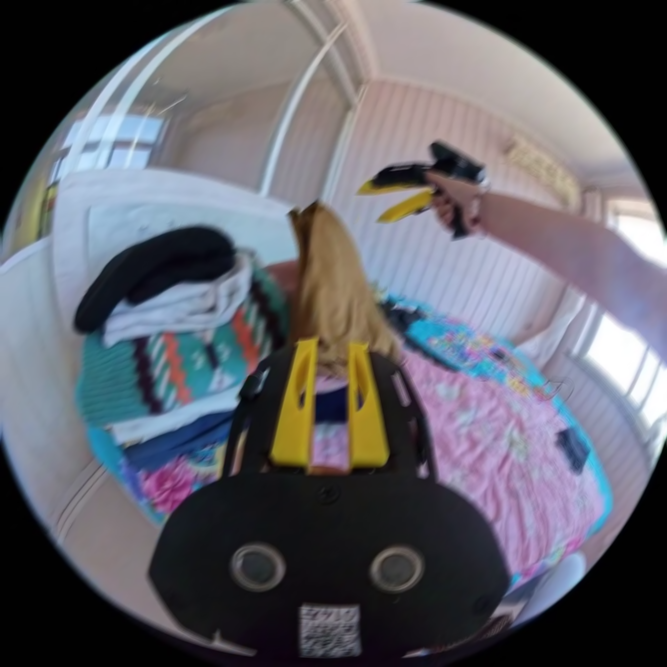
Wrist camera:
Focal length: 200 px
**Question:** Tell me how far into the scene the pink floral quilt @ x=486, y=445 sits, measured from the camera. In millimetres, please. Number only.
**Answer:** 445

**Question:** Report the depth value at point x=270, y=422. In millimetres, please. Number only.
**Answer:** 71

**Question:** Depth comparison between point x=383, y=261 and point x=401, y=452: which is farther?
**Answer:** point x=383, y=261

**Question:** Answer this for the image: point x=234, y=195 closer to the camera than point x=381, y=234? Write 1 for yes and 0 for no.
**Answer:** 1

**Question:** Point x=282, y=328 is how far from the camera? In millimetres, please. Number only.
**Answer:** 265

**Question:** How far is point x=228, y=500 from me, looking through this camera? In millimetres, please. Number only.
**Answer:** 40

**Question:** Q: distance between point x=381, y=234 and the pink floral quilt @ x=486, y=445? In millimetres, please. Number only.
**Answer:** 1790

